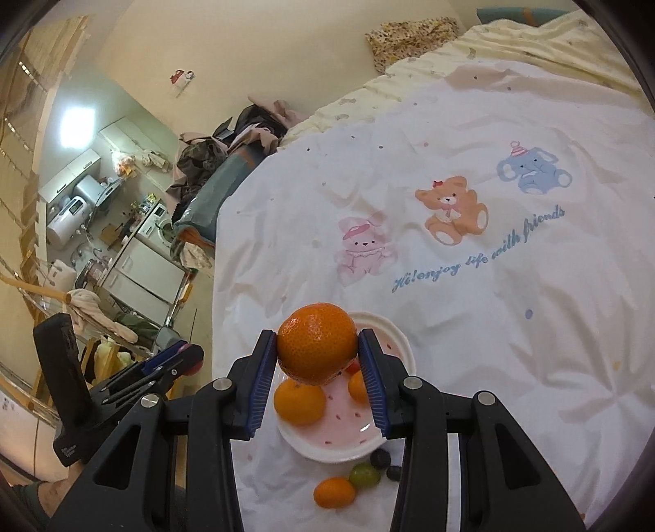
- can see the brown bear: YES.
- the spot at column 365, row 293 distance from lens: 360 mm.
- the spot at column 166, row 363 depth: 180 mm.
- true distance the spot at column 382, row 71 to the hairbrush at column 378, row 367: No hairbrush visible.
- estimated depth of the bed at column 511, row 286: 220 mm.
